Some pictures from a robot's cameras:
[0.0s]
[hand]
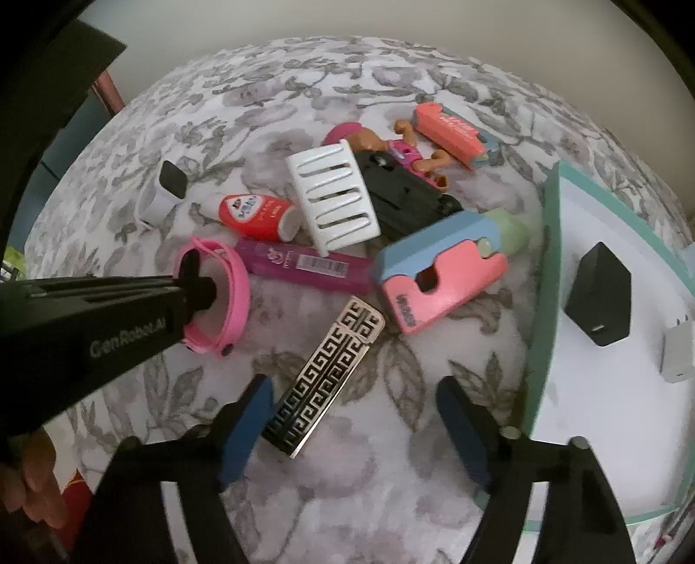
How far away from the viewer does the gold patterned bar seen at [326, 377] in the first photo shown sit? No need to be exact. 11 cm
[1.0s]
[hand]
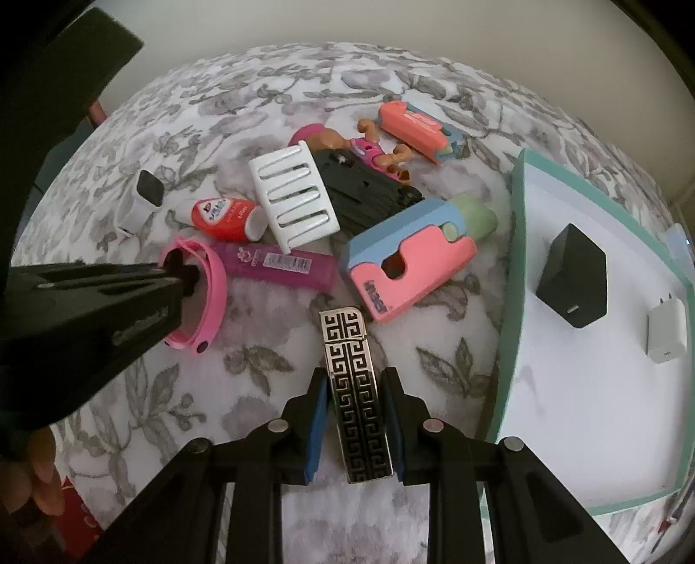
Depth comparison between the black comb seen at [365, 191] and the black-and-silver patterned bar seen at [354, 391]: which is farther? The black comb
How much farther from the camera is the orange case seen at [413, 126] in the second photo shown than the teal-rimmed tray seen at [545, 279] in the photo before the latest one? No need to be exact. 4 cm
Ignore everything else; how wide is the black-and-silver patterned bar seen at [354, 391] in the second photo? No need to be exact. 2 cm
